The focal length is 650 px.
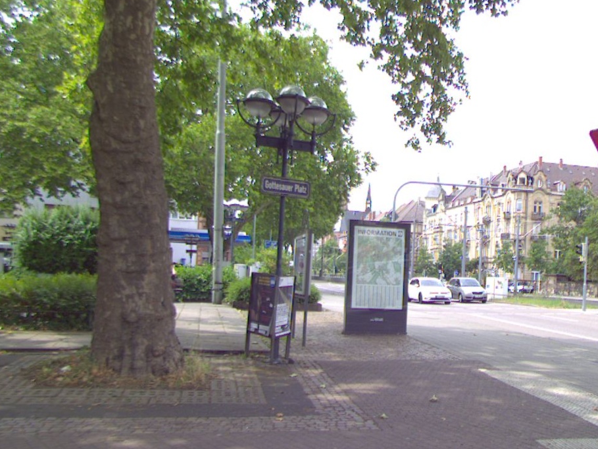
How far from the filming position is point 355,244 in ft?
46.1

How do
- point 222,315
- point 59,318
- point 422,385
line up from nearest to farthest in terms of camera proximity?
point 422,385, point 59,318, point 222,315

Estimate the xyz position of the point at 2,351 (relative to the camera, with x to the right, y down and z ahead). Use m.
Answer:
(-4.07, 1.73, 9.68)

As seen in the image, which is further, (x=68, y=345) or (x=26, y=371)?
(x=68, y=345)

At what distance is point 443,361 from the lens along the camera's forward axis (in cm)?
978

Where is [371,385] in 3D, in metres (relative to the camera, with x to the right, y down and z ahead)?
(0.90, 1.91, 7.91)

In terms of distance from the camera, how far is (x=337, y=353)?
1069 cm

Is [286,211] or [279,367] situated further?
[286,211]

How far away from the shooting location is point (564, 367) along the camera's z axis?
970 centimetres

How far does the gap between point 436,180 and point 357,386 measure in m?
22.4

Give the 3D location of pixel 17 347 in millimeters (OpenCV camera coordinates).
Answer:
(-3948, 1705, 9886)

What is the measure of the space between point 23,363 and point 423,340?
7094 millimetres

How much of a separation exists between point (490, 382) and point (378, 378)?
1481 millimetres

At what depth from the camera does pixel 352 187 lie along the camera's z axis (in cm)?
5553

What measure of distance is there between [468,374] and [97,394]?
4703mm

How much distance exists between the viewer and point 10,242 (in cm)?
2416

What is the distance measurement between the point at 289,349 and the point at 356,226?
3.93 meters

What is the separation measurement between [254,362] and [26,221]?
679 inches

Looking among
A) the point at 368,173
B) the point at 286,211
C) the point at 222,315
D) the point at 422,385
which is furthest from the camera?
the point at 368,173

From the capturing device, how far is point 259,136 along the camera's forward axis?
9.91m

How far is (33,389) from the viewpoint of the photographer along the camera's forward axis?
7.23 m

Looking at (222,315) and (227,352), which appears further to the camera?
(222,315)

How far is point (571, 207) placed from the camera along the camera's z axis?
76301 mm
